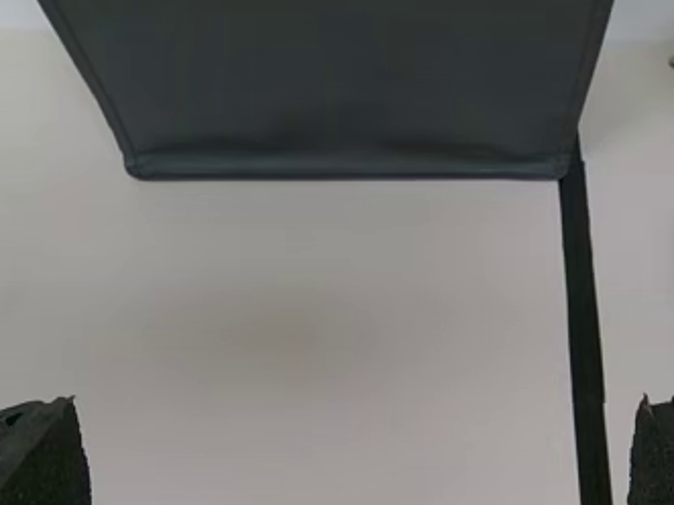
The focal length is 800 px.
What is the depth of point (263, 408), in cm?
46.5
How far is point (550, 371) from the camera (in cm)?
47.8
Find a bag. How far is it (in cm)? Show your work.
Position in the image: (259, 29)
Opposite edges: (55, 30), (603, 30)
Size in pixels = 603 - 55 = 548 px
Actual size ≈ 29.1 cm
Depth = focal length * actual size / size in pixels = 800 * 29.1 / 548 = 42.5 cm
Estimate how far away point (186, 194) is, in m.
0.528
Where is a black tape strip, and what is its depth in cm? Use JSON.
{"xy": [575, 227], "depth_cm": 52.3}
